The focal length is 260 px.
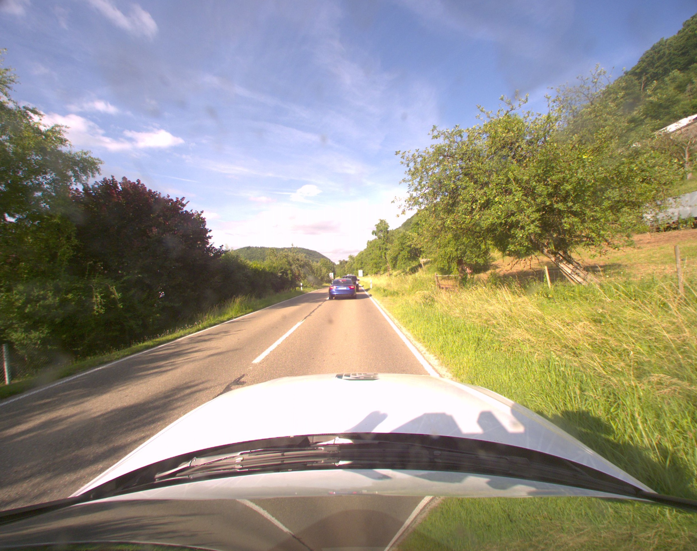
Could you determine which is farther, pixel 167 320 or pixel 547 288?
pixel 167 320

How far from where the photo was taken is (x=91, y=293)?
9.00m

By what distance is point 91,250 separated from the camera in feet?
33.8

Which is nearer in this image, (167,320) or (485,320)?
(485,320)

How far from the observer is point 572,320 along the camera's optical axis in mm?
4985

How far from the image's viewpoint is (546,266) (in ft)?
25.2

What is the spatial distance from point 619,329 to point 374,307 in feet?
29.9

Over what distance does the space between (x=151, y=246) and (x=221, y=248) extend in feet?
10.4

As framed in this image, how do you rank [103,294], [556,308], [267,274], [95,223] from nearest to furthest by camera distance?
[556,308] → [103,294] → [95,223] → [267,274]

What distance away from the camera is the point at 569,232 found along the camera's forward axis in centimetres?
721

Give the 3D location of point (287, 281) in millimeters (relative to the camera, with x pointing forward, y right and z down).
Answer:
(31668, -8034, 898)

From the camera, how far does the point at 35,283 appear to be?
26.3 feet

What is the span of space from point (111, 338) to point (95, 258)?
4.25m

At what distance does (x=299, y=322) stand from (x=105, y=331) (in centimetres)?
811

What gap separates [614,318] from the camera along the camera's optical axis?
373 cm

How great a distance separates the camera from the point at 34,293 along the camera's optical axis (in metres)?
7.81

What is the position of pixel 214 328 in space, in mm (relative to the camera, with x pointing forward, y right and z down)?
(8375, -4466, 1733)

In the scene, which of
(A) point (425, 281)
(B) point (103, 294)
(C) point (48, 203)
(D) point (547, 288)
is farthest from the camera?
(A) point (425, 281)

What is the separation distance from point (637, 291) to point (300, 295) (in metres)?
20.4

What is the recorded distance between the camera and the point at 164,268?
13.3 metres

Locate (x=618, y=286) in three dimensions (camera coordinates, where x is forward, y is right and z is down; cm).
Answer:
(576, 585, 28)

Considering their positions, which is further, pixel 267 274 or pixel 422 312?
pixel 267 274

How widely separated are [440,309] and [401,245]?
91.0 ft
